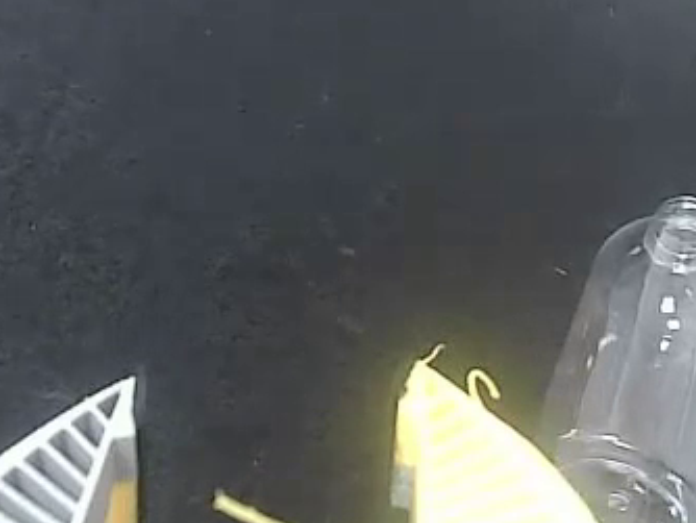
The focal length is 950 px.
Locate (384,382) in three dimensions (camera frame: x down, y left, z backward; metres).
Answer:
(0.032, -0.009, -0.252)

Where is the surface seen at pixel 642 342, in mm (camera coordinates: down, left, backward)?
(19, -69, -235)

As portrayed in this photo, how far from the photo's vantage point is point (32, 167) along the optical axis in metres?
0.280

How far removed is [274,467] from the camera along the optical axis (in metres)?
0.228

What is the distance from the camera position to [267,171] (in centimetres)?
30.0

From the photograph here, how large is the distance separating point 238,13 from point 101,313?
0.514ft

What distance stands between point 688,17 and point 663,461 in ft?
0.897

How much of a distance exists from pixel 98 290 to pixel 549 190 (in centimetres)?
15.3

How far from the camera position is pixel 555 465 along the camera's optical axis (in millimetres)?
213

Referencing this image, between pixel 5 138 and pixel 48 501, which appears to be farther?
pixel 5 138

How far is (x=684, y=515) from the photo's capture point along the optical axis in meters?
0.203

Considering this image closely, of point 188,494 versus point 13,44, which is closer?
point 188,494

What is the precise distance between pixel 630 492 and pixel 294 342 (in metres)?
0.092

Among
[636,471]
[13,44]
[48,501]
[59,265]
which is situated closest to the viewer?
[48,501]

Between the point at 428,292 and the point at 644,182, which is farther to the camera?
the point at 644,182

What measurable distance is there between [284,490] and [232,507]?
0.52 inches

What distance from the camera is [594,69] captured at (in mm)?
379

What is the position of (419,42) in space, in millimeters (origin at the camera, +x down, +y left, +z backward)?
(-84, -28, -369)

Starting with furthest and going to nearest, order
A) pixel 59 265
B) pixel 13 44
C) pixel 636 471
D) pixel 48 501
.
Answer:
1. pixel 13 44
2. pixel 59 265
3. pixel 636 471
4. pixel 48 501

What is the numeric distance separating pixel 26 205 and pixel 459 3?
20.8cm

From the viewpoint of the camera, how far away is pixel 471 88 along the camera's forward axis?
35.5 cm

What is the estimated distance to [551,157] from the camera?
335mm

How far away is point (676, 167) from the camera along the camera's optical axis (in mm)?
343
